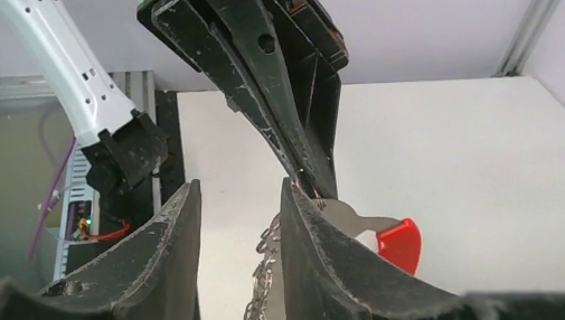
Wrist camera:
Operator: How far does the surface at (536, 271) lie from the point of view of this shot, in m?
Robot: 0.650 m
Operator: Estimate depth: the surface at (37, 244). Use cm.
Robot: 57.5 cm
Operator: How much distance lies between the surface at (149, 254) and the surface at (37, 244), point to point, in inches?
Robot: 22.3 in
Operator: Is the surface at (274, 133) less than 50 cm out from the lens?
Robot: Yes
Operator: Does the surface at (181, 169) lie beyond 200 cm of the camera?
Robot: No
